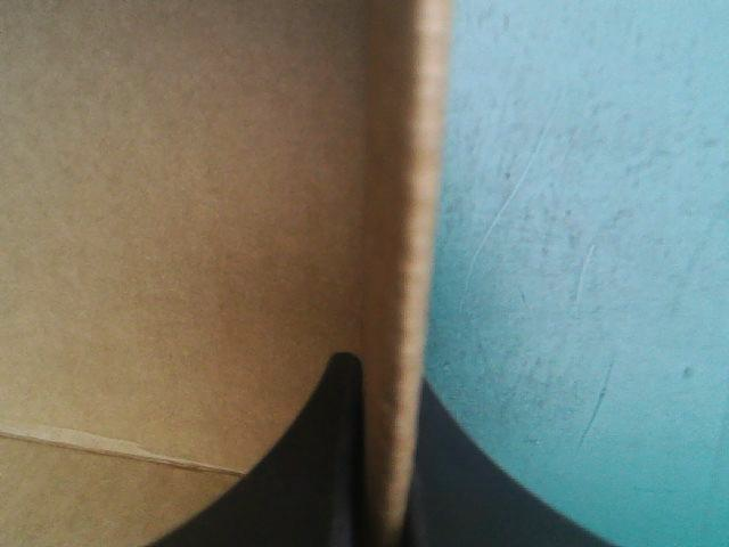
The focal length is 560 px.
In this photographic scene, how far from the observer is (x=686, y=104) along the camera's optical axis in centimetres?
24.8

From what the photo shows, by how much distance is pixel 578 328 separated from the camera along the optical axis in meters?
0.251

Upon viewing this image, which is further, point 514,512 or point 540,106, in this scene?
point 540,106

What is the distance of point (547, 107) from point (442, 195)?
6.0cm

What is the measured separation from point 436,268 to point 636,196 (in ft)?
0.303

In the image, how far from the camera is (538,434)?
0.831ft

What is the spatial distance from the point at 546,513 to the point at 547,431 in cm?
20.2

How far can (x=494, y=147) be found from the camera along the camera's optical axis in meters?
0.255

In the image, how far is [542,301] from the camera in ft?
0.829

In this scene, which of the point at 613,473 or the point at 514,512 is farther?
the point at 613,473

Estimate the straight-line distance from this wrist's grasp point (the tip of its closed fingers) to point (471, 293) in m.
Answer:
0.142

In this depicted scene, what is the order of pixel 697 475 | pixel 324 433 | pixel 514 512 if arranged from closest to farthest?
pixel 514 512, pixel 324 433, pixel 697 475

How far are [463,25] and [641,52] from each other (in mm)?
79

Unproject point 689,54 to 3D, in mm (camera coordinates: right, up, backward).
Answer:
(143, 84, -248)

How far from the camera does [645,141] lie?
24.9 cm

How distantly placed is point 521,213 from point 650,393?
96 millimetres

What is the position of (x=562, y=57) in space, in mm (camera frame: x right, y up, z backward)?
(89, 85, -253)

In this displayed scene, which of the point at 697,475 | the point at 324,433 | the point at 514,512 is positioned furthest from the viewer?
the point at 697,475

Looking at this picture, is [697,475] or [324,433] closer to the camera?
[324,433]

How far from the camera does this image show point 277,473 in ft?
0.250

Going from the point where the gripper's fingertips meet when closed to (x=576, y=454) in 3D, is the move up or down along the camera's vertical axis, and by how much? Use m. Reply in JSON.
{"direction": "down", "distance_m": 0.060}

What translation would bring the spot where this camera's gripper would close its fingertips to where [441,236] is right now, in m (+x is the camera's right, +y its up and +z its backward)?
(0.034, 0.037, -0.134)

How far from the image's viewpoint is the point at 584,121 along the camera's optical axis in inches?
9.91

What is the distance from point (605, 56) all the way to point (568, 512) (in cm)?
20.3

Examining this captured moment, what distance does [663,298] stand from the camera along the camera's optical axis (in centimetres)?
24.8

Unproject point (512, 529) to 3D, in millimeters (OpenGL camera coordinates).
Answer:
(16, -31, -62)

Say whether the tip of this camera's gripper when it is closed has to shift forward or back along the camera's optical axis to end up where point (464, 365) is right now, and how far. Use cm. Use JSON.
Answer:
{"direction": "forward", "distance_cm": 13.4}
